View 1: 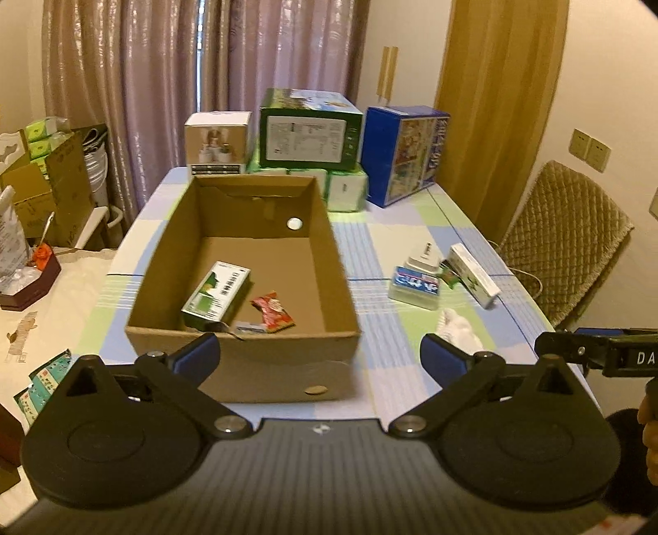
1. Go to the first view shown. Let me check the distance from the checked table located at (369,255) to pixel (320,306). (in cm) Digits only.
17.0
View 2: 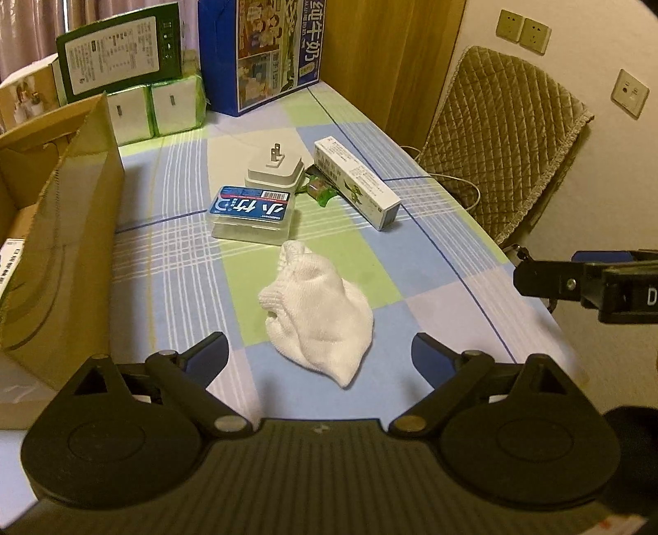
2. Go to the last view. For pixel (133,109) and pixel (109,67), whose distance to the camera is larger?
pixel (133,109)
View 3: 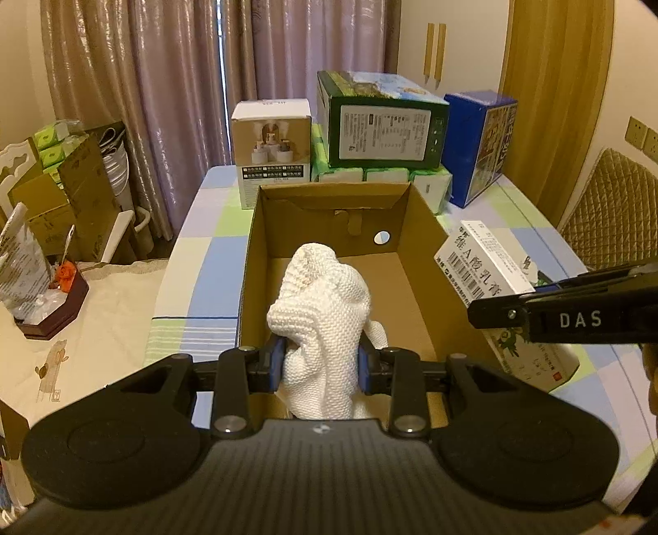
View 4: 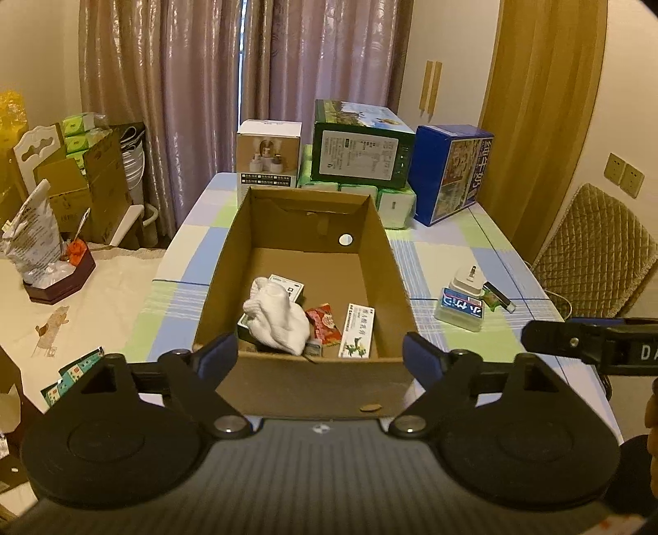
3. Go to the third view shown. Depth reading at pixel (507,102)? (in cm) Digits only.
53.0
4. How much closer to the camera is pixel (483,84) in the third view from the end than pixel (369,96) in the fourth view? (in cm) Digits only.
79.7
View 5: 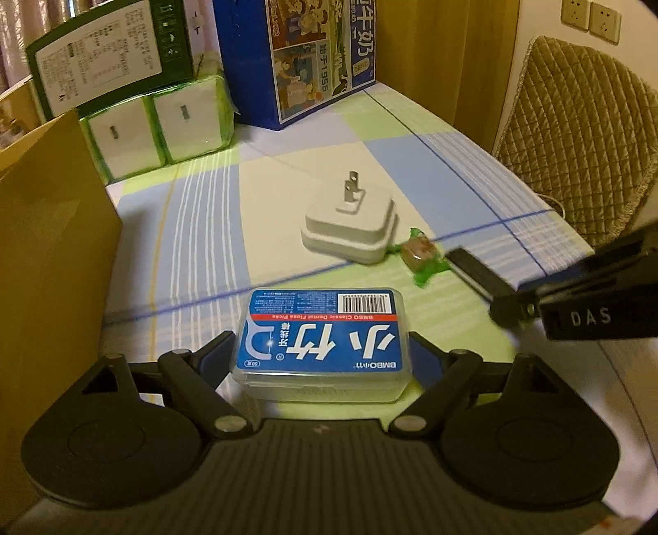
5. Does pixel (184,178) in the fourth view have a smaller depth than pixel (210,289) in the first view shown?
No
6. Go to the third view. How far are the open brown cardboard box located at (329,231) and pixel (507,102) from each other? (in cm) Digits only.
52.2
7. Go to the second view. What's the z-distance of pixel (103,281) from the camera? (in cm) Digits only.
23.0
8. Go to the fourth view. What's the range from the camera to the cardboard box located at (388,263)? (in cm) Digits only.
39.7
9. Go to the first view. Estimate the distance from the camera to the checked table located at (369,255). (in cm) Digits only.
57.6
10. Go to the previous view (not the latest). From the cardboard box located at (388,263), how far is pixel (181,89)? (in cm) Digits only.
152.7
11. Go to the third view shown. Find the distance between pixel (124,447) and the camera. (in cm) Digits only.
4.4
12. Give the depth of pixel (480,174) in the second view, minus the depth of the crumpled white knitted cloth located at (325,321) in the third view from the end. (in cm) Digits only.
62.8
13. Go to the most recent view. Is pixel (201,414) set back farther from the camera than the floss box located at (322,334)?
No
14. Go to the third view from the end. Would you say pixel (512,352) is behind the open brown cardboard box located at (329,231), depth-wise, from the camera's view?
No
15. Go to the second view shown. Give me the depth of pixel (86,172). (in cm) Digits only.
21.3
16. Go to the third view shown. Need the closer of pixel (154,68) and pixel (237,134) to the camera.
pixel (237,134)
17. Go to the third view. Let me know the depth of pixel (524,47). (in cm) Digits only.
52.3
